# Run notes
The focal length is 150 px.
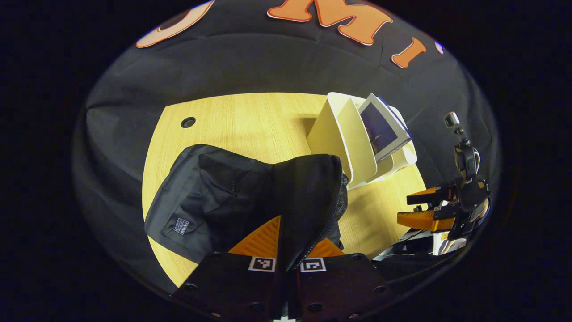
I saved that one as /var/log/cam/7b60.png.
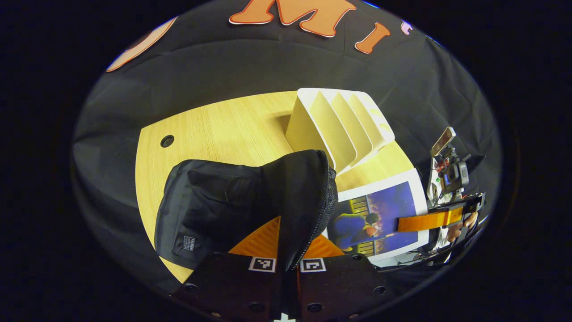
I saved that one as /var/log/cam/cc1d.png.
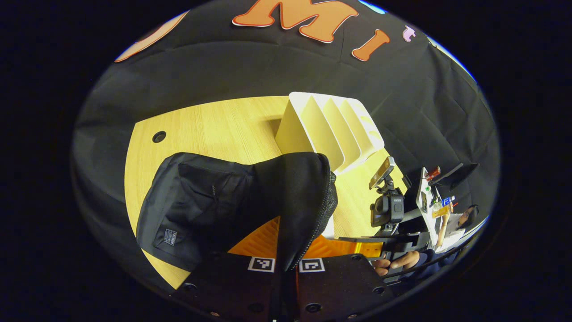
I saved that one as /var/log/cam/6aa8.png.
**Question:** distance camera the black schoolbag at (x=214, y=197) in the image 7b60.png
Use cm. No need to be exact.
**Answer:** Maybe 27 cm.

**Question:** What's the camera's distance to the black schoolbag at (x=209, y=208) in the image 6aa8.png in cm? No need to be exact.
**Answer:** 25 cm from the camera.

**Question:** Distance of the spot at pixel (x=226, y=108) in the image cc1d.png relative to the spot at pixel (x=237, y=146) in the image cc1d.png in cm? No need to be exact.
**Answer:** About 22 cm apart.

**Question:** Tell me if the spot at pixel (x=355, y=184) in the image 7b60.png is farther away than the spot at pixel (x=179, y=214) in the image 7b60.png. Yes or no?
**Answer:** yes

